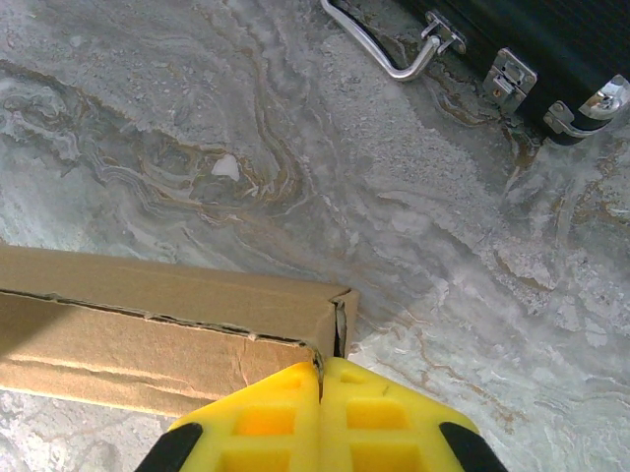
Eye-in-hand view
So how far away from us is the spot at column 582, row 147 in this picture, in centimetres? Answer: around 24.0 centimetres
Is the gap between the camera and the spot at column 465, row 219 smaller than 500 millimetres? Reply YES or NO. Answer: YES
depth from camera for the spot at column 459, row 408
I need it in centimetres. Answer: around 22.7 centimetres
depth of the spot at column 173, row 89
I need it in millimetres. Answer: around 292 millimetres
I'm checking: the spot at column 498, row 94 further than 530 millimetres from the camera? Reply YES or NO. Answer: NO
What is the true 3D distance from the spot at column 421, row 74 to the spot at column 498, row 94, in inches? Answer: around 2.3 inches
